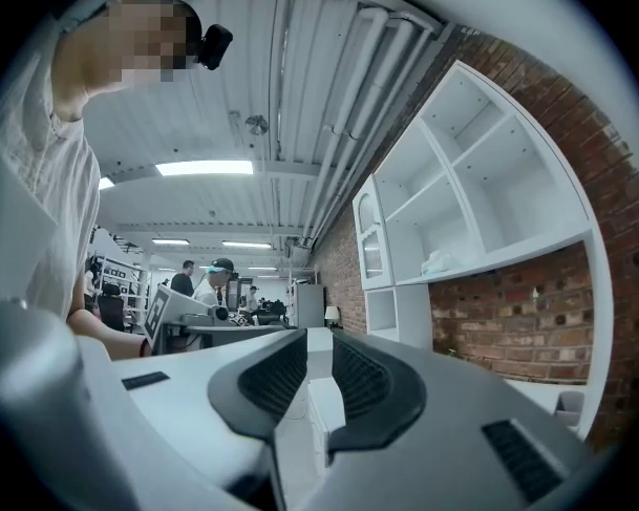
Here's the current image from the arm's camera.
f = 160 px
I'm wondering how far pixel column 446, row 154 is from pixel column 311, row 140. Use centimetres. about 166.2 centimetres
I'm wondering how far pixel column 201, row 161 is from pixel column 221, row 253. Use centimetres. about 358.2 centimetres
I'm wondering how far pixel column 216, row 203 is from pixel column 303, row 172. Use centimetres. about 192.3 centimetres
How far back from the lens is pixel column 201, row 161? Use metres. about 1.245 metres
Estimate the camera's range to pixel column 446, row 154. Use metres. about 0.401 metres
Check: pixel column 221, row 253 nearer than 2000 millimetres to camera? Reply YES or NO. NO
